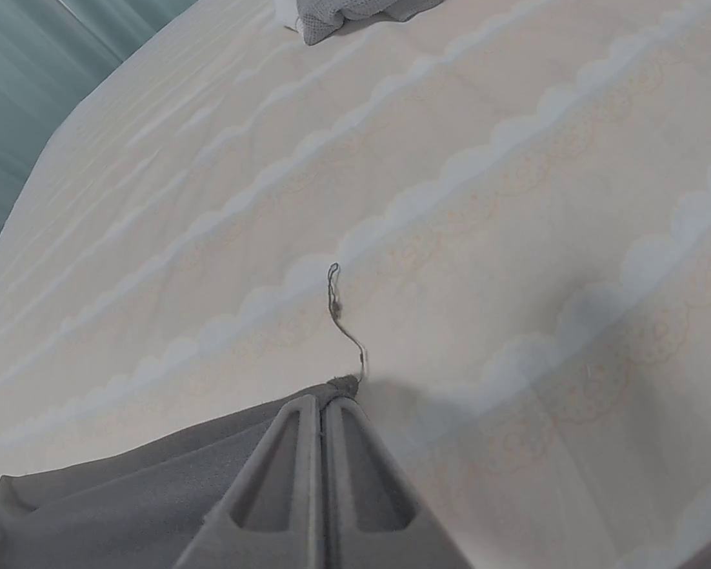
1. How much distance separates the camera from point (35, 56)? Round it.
It's 81 cm away.
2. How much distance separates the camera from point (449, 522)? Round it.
It's 9 cm away.
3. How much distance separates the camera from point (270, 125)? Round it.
It's 21 cm away.
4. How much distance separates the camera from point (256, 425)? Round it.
It's 12 cm away.
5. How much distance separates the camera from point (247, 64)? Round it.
It's 28 cm away.
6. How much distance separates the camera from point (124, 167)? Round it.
It's 30 cm away.
